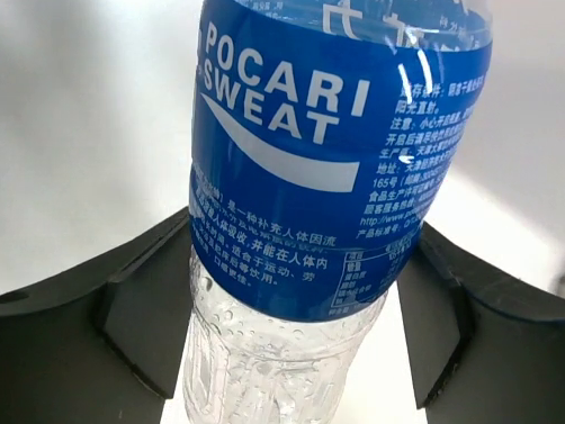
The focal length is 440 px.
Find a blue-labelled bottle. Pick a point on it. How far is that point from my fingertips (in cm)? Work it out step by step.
Where the fingertips would meet: pixel (297, 218), depth ≈ 14.9 cm
Blue-labelled bottle: pixel (346, 35), depth ≈ 7.1 cm
Ahead = object depth − fingertip depth = 7.1 − 14.9 = -7.8 cm
Right of the fingertips ≈ 1.1 cm
Down from the fingertips ≈ -3.8 cm
Distance = √(ahead² + right² + down²) = √((-7.8)² + 1.1² + (-3.8)²) = 8.7 cm
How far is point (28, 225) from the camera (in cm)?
20.5
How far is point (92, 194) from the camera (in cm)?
21.8
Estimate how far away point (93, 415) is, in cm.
6.2
